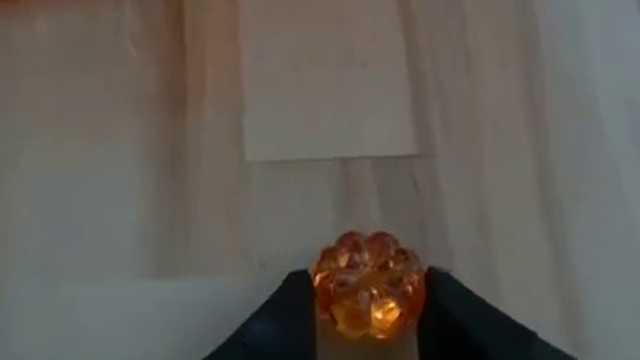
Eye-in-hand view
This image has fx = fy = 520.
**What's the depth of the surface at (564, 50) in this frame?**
Around 14.2 cm.

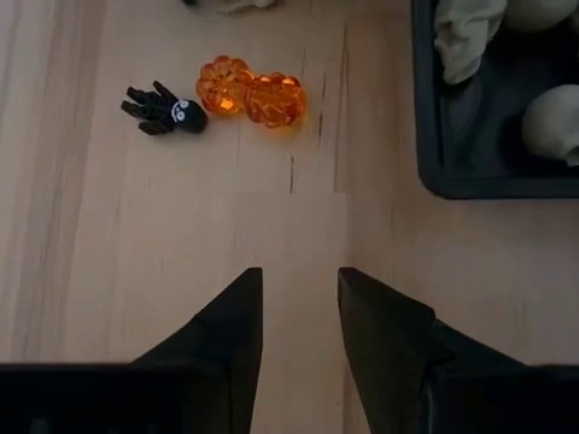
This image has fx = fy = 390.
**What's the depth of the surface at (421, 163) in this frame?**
Around 9.0 cm.

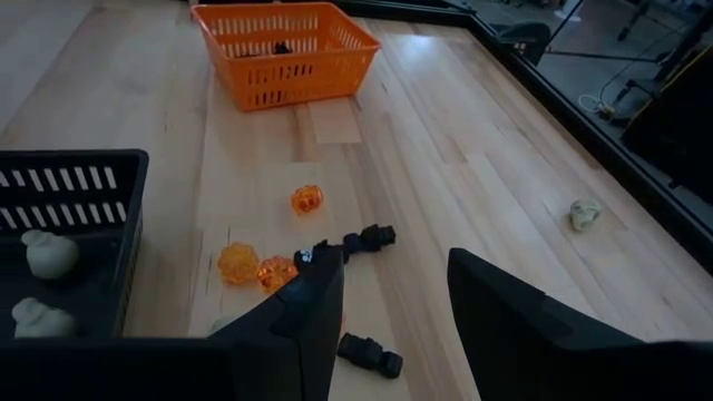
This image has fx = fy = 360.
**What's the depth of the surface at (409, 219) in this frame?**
Around 27.5 cm.

